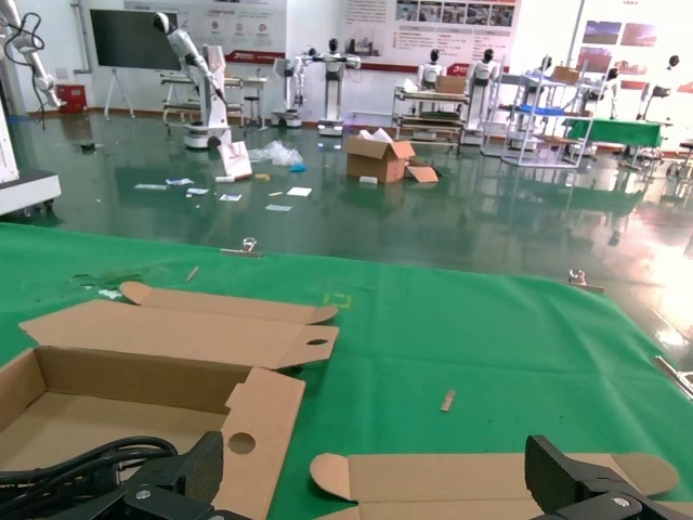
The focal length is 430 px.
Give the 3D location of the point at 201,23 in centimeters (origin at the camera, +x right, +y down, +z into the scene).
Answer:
(-186.7, -304.4, 534.0)

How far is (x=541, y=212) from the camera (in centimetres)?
356.1

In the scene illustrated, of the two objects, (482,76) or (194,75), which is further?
(482,76)

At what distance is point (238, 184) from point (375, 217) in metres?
1.317

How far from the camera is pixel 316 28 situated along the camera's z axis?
5324mm

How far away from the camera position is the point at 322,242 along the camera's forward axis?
2.803m

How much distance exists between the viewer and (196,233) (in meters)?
2.774

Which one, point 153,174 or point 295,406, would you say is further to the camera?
point 153,174

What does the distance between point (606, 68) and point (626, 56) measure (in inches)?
12.85

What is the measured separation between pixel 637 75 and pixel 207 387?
20.359 ft

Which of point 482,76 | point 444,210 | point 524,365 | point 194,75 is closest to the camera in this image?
point 524,365

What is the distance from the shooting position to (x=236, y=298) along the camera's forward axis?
61.3 centimetres

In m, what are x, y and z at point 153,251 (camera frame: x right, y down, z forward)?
(-0.339, -0.019, 0.734)

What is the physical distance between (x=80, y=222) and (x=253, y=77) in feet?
11.539

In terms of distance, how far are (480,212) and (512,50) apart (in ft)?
9.785

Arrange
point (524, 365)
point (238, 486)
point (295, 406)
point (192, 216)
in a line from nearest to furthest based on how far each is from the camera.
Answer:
point (238, 486) → point (295, 406) → point (524, 365) → point (192, 216)

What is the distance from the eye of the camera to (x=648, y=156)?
518.6 cm

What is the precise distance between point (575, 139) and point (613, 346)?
498.2 cm

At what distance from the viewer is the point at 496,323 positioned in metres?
0.587

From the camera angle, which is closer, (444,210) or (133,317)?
(133,317)

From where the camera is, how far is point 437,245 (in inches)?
112.87

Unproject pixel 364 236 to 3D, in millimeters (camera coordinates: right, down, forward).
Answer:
(107, -180, 2929)

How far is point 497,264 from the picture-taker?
2.652 metres
